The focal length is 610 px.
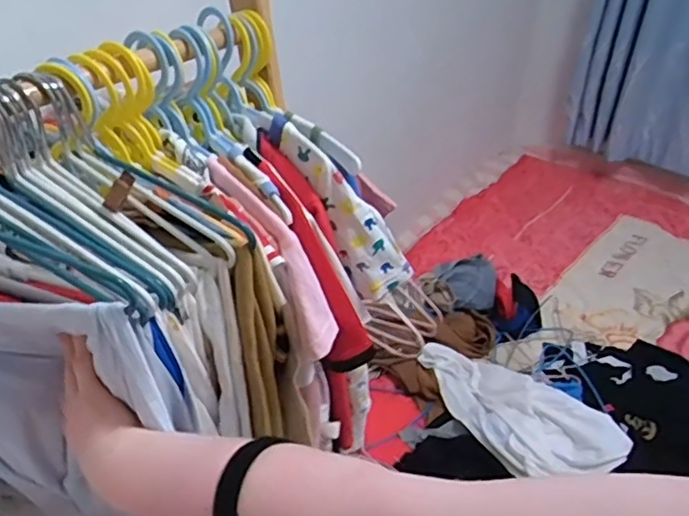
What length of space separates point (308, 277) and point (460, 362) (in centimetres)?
91.7

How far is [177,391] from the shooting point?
49.5cm

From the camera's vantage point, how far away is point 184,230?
0.481 m

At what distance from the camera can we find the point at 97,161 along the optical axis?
1.584 ft

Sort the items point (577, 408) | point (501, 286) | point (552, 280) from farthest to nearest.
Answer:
1. point (552, 280)
2. point (501, 286)
3. point (577, 408)

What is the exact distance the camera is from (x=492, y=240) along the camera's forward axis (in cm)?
189.9

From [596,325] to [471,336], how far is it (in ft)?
1.306

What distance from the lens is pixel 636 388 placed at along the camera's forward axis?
128.2 centimetres

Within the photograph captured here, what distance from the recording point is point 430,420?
1.344m

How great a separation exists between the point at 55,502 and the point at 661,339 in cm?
145.3

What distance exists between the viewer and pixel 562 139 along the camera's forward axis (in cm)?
213.9

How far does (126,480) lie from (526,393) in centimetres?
94.2

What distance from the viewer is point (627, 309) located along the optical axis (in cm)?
164.4

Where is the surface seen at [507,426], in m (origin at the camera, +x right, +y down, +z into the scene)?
(0.312, 0.322, 1.156)

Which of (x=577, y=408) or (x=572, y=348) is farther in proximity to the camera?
(x=572, y=348)

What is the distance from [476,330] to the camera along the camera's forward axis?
1457 mm

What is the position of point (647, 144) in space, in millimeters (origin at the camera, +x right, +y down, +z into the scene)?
(971, -364, 1937)

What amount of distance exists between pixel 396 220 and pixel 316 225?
125.6 cm

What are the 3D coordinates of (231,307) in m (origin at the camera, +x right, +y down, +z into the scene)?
(-0.094, 0.041, 0.502)

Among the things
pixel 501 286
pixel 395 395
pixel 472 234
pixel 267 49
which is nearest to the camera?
pixel 267 49

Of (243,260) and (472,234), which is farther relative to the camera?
(472,234)

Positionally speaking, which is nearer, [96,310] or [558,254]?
[96,310]

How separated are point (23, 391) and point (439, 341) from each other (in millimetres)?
998
